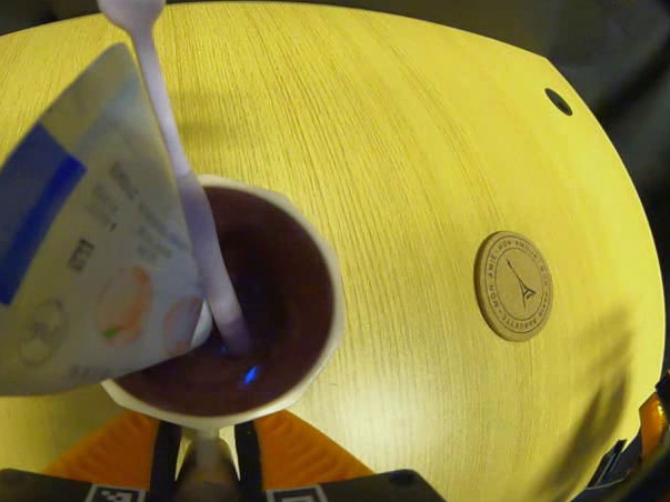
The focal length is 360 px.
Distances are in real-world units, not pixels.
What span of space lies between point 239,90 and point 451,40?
321 millimetres

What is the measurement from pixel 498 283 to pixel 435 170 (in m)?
0.105

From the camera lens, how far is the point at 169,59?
22.3 centimetres

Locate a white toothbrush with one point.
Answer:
(157, 78)

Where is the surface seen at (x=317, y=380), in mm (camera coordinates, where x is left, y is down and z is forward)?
(5, 79, 183)

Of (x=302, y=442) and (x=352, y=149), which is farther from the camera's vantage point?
(x=352, y=149)

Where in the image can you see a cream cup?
(329,321)

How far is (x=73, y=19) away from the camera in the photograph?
21.2cm

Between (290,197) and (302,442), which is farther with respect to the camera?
(290,197)

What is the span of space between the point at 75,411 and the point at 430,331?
0.692ft

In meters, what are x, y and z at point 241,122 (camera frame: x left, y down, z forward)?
(0.058, -0.099, 0.221)

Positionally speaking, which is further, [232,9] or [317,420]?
[232,9]

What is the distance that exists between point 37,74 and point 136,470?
32.2cm

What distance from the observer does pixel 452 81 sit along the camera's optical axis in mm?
323

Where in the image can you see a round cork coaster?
[515,285]

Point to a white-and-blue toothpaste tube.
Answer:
(46, 277)

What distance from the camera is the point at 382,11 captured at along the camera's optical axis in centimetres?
34.2

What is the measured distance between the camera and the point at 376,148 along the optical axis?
0.249 m

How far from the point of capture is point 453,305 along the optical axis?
0.227 m

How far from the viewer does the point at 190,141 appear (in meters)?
0.204

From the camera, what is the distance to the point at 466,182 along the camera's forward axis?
0.269 m
